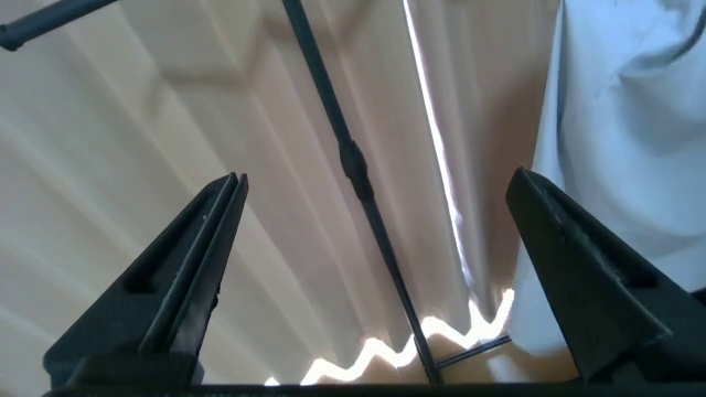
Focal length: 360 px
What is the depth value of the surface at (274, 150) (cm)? Around 68.9 cm
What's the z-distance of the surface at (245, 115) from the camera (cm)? Around 63.2 cm
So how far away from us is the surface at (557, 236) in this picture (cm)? Around 12.4 cm
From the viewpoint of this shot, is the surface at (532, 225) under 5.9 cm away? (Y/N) N
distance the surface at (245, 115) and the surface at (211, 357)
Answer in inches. Around 28.7 in
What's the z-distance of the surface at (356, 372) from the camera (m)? Around 1.143 m
